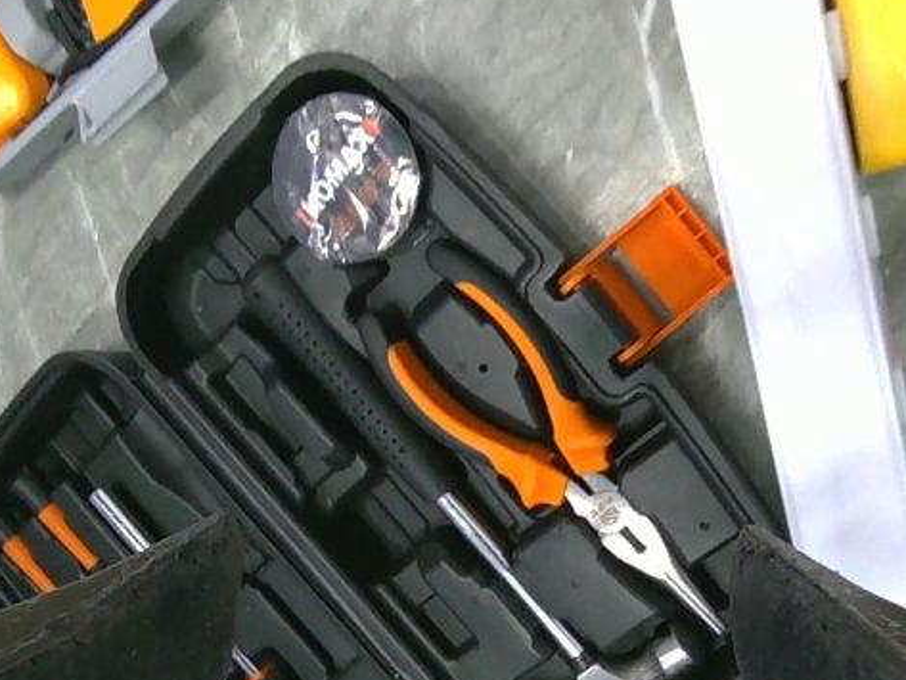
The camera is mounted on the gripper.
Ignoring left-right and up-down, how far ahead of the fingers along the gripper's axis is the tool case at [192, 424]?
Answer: In the pointing direction, the distance still to close between the jaws and the tool case at [192, 424] is 11.7 cm.
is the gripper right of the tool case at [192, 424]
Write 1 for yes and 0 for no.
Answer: 1
